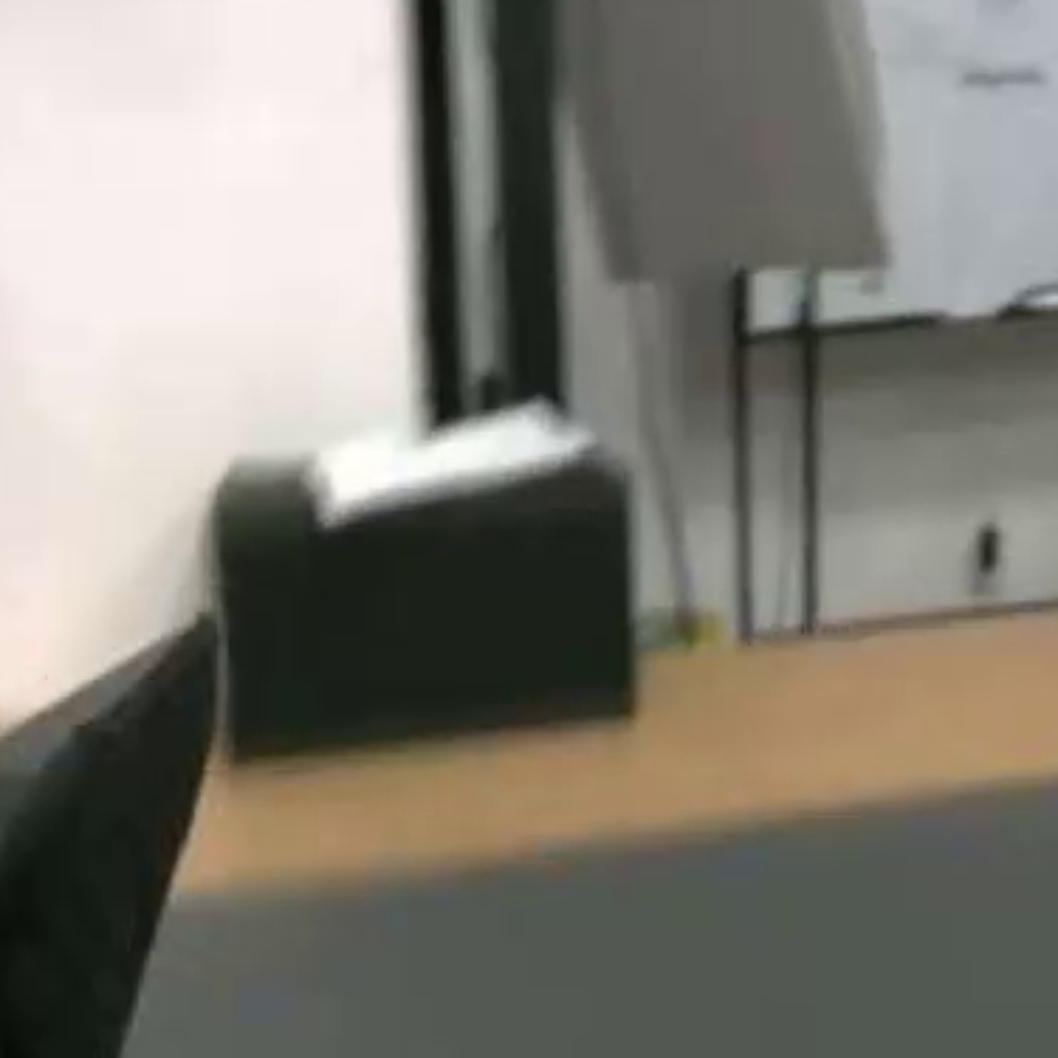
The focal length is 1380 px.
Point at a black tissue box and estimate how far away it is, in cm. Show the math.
Location: (461, 613)
Opposite edges: (225, 613), (630, 586)
Size in pixels = sqrt((630 - 225)^2 + (613 - 586)^2) = 406 px
Actual size: about 18.7 cm
Depth = focal length * actual size / size in pixels = 1380 * 18.7 / 406 = 63.6 cm
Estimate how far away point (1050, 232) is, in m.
2.946
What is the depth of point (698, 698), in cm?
73.8
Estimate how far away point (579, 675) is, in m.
0.665
